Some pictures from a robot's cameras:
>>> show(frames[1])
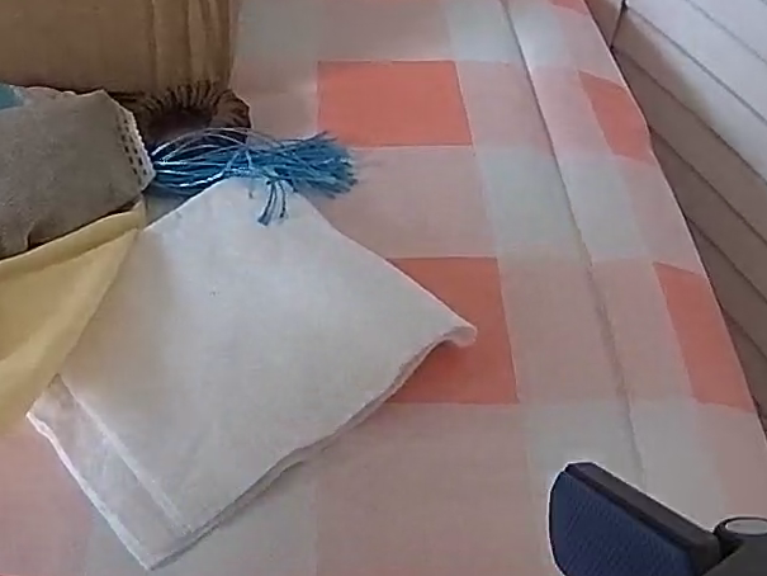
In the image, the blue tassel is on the left.
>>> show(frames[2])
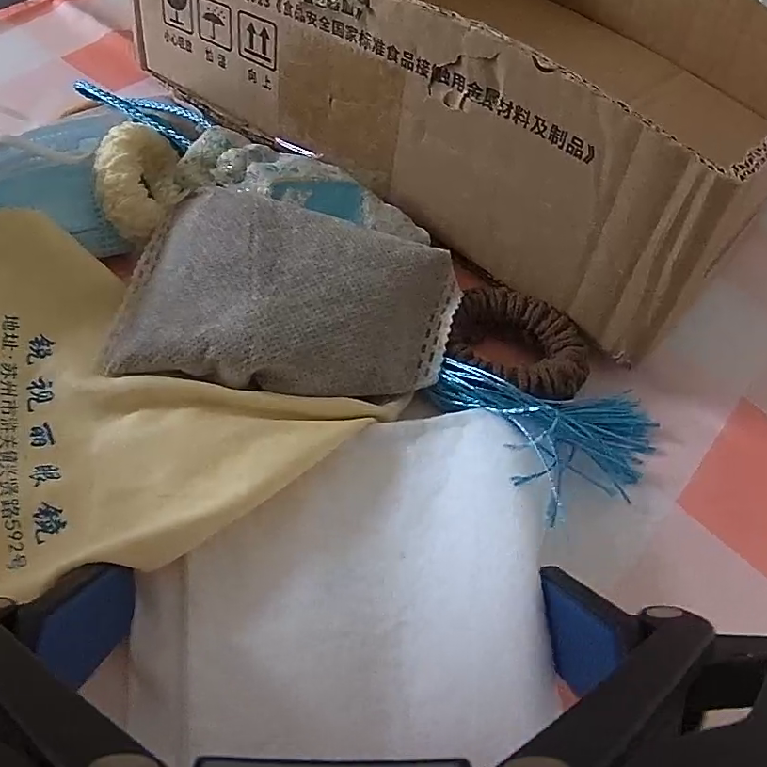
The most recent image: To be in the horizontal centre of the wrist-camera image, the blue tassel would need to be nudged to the left.
